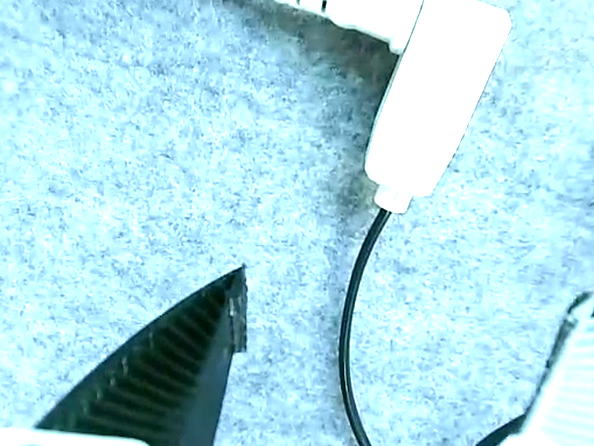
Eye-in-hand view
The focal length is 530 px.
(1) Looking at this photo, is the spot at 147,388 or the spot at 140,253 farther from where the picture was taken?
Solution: spot at 140,253
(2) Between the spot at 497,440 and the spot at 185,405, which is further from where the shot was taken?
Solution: spot at 497,440
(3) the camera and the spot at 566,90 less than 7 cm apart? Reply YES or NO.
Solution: NO
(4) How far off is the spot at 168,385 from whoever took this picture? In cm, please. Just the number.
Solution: 9.3
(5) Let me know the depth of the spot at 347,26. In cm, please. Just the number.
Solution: 13.7
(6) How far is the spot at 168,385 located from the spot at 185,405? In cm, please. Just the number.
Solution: 0.5
